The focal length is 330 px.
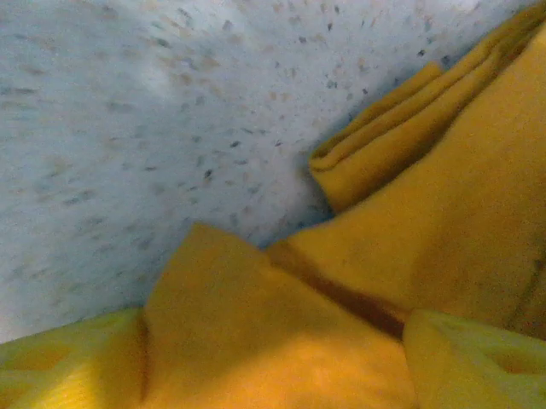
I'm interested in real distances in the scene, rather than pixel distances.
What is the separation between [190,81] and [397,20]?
0.060 m

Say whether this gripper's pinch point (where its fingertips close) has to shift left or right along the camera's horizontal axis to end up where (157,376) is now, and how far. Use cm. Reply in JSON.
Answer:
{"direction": "left", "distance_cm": 3.2}

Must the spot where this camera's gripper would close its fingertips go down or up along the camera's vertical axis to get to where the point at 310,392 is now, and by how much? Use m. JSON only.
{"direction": "down", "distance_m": 0.021}

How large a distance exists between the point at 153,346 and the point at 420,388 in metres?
0.069

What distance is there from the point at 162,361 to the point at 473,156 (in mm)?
100

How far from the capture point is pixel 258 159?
0.295 feet

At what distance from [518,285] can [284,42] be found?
0.335 feet

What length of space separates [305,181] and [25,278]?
3.01 inches

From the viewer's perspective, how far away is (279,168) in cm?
9.2

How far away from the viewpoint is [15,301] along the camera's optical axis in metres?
0.083

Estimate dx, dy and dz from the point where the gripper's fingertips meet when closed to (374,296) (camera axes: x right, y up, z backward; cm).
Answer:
(2.8, 0.8, -0.1)

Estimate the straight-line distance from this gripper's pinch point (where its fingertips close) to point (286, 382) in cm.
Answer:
1.7

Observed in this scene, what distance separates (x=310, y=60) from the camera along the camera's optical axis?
0.289 ft

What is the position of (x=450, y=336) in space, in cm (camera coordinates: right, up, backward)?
(3.9, -2.9, -7.2)

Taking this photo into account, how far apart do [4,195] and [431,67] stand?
4.41 inches

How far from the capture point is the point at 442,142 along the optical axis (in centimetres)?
8.7

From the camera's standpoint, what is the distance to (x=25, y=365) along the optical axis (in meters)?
0.066

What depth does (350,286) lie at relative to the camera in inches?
3.63

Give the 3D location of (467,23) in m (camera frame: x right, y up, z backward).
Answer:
(0.057, 0.053, -0.096)

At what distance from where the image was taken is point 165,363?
0.086 metres

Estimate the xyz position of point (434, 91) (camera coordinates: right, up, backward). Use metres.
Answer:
(0.043, 0.030, -0.088)

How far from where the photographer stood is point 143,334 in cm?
8.6
